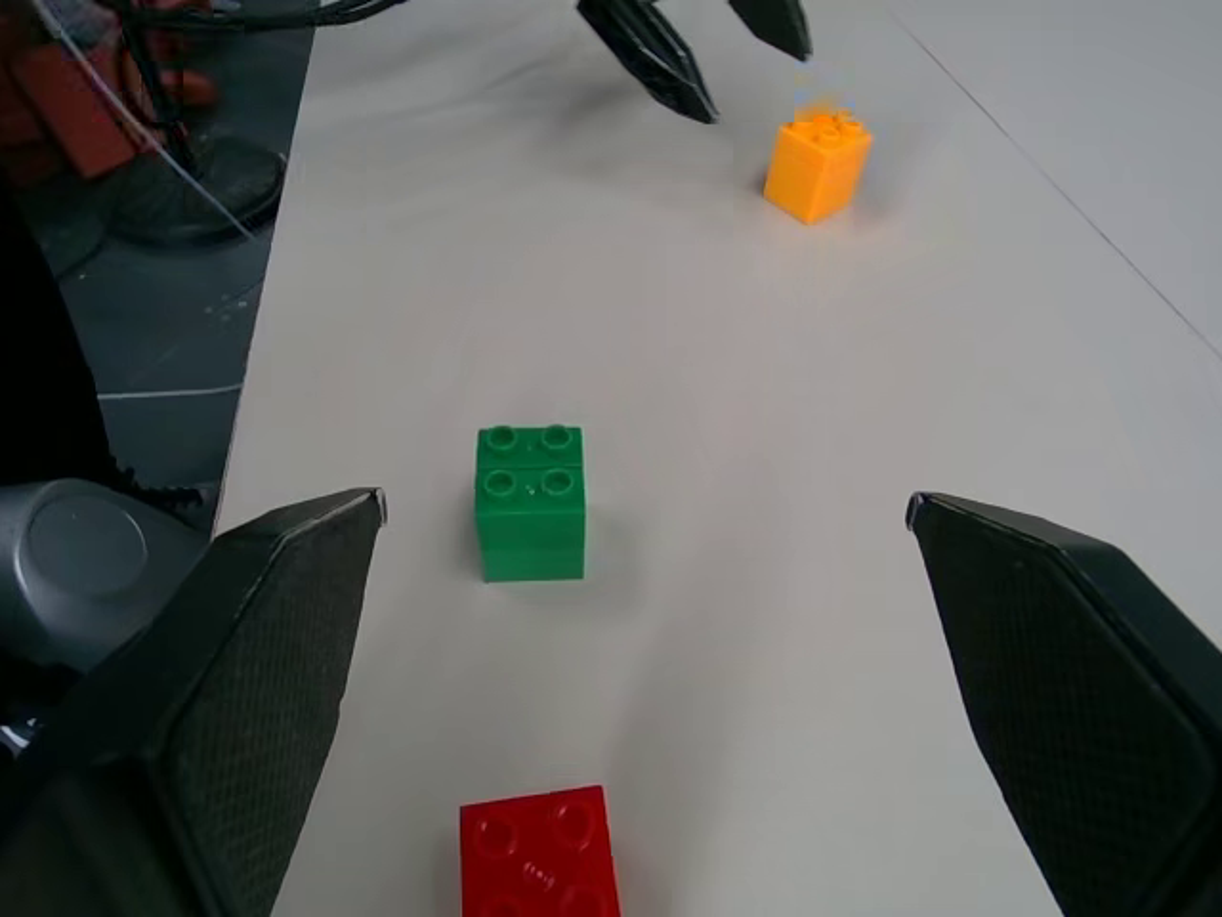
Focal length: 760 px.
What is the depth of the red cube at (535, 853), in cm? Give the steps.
Actual size ≈ 2.9 cm
Opposite edges: (460, 857), (610, 850)
Apparent size = √((610 − 460)² + (857 − 850)²) = 150 px
Depth = focal length × actual size ÷ apparent size = 760 × 2.9 ÷ 150 = 14.7 cm
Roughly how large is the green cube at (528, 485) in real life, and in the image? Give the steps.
Actual size ≈ 4.4 cm
Opposite edges: (527, 427), (532, 580)
Apparent size = √((532 − 527)² + (580 − 427)²) = 153 px
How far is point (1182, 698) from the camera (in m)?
0.057
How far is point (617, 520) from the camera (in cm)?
24.0
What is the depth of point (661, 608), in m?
0.222
